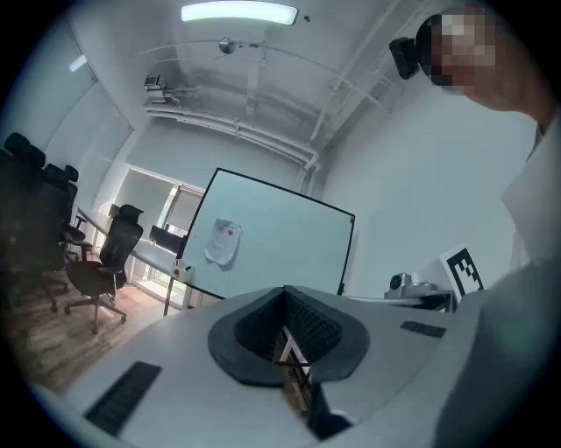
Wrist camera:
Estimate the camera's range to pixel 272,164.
207.8 centimeters.
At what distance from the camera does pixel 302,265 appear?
88.7 centimeters.
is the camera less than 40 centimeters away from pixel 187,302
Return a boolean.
False
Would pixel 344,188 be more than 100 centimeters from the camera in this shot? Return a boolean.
True
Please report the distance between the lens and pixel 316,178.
223.8 centimeters.
